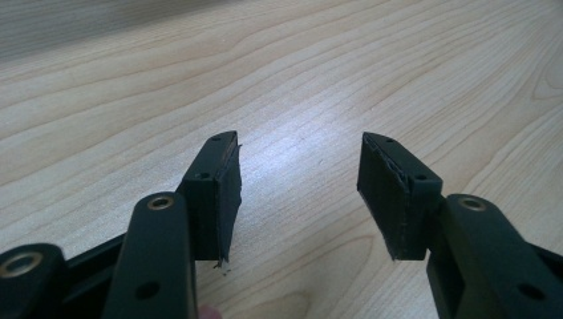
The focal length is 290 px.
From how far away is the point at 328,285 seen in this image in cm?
11.8

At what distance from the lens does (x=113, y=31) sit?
0.147 meters

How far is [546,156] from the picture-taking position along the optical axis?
18.4 cm

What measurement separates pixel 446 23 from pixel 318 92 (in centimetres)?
14.4

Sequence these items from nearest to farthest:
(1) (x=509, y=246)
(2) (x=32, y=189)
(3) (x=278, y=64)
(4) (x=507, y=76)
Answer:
(1) (x=509, y=246) → (2) (x=32, y=189) → (3) (x=278, y=64) → (4) (x=507, y=76)

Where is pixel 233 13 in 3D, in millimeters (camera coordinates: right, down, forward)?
(-29, -88, 172)

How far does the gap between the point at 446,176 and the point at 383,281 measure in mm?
72

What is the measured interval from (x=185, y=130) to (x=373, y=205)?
0.088 m

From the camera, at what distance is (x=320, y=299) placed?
0.375ft

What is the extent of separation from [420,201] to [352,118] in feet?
0.300

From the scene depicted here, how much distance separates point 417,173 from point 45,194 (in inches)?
5.08

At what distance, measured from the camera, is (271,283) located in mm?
113

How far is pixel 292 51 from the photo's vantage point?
0.171 meters

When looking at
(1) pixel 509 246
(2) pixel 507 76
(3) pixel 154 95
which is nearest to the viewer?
(1) pixel 509 246

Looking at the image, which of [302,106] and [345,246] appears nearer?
[345,246]

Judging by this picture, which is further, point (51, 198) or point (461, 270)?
point (51, 198)

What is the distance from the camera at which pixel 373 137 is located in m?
0.098

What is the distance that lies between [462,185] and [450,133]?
34mm

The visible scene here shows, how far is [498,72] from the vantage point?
0.697 ft

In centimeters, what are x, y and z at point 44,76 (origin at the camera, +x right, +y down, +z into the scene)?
(-10.6, -3.7, 12.7)

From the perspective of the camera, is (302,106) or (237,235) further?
(302,106)

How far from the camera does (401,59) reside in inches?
7.55

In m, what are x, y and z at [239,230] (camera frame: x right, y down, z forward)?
(-0.017, 0.029, 0.119)
